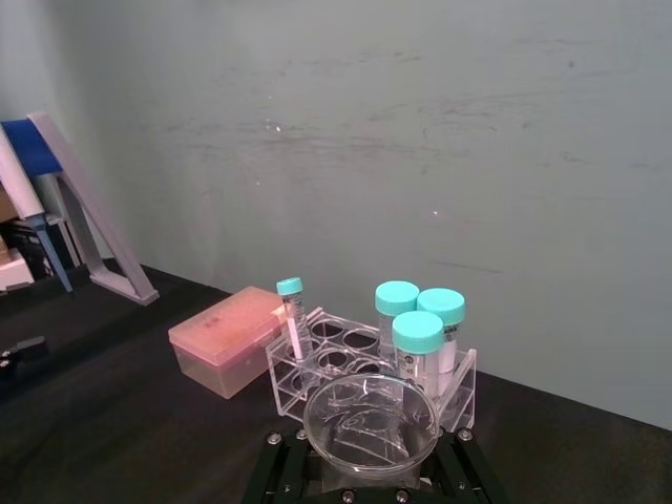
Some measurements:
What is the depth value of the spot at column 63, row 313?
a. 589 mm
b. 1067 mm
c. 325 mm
a
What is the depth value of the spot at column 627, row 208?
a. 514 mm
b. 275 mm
a
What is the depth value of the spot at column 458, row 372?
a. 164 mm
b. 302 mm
b
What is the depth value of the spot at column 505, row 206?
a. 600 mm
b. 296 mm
a
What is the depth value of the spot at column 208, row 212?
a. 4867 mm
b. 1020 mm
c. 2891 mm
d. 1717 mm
b
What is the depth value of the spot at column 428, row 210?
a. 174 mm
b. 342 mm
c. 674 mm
c
